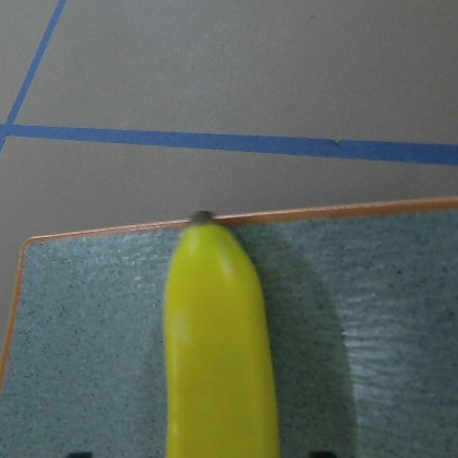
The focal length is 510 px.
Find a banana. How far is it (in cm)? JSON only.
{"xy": [221, 391], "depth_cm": 16.3}
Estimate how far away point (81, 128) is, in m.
0.37
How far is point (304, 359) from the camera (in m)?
0.18
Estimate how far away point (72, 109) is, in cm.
38.1
